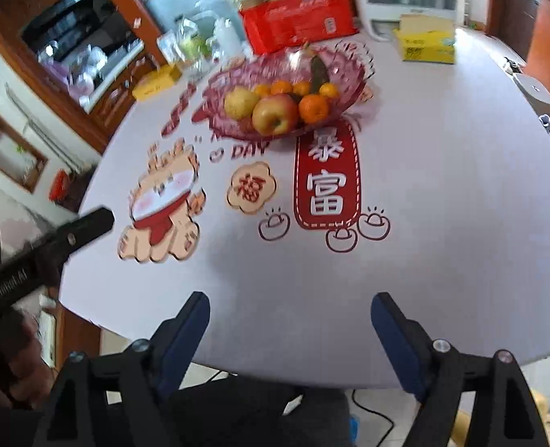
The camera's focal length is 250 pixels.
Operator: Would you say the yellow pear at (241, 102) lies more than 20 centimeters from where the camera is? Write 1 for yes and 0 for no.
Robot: 1
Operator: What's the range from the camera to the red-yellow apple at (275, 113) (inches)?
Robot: 12.3 inches
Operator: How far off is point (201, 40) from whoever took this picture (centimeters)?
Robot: 61.0 centimeters
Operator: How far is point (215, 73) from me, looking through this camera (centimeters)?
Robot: 60.4 centimeters
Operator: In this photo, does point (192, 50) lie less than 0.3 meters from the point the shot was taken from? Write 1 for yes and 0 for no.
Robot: 0
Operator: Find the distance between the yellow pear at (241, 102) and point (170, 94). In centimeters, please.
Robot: 45.4 centimeters
